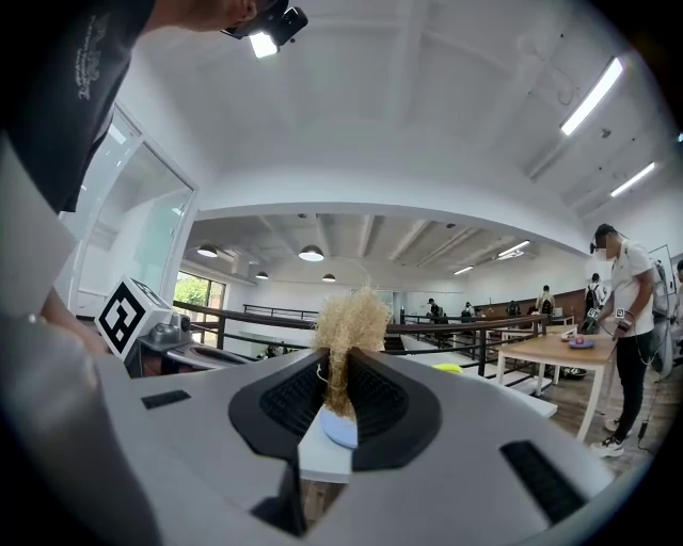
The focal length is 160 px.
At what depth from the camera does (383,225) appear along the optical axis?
4953 mm

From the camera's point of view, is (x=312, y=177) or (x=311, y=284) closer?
(x=312, y=177)

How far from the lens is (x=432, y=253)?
18.968 feet

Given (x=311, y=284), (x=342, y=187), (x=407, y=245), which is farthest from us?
(x=311, y=284)

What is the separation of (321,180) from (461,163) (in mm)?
2048

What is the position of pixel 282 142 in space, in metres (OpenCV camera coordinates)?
(-0.842, -1.829, 1.866)

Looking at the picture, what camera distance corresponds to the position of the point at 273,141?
73.76 inches

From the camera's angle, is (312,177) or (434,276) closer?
(312,177)

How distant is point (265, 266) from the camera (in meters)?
6.54

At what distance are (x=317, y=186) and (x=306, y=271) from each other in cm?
504.4

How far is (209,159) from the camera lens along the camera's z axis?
1.66m

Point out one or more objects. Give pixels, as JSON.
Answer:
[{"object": "plate", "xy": [339, 428]}]

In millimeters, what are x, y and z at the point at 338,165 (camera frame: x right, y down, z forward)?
(-33, -1274, 1758)

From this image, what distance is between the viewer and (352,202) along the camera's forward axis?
1616mm

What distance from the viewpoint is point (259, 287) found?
20.941ft

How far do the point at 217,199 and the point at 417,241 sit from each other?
5668mm

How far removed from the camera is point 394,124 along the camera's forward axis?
1.82 m

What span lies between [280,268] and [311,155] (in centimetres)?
538.5
